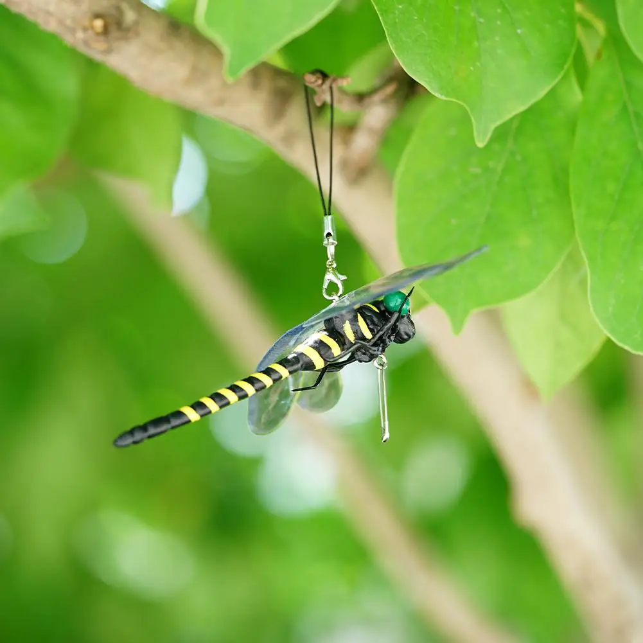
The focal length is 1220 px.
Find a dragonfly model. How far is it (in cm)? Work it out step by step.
Position in the image: (311, 357)
Endpoints: (116, 444), (484, 248)
Size in the image = √((484 - 116)² + (444 - 248)²) = 417 px
True size ≈ 12.3 cm
Distance from the camera = focal length × true size / size in the image = 1220 × 12.3 / 417 = 36.0 cm
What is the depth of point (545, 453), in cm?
50.9
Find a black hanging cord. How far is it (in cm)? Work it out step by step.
Position in the image: (315, 150)
Endpoints: (304, 85), (328, 216)
Size in the image = √((328 - 304)² + (216 - 85)²) = 133 px
True size ≈ 4.4 cm
Distance from the camera = focal length × true size / size in the image = 1220 × 4.4 / 133 = 40.4 cm
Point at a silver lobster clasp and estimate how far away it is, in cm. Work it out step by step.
Position in the image: (331, 261)
Endpoints: (329, 214), (334, 300)
Size in the image = √((334 - 329)² + (300 - 214)²) = 86 px
True size ≈ 2.7 cm
Distance from the camera = focal length × true size / size in the image = 1220 × 2.7 / 86 = 38.3 cm
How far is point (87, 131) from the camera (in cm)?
46.4
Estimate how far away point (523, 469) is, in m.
0.519
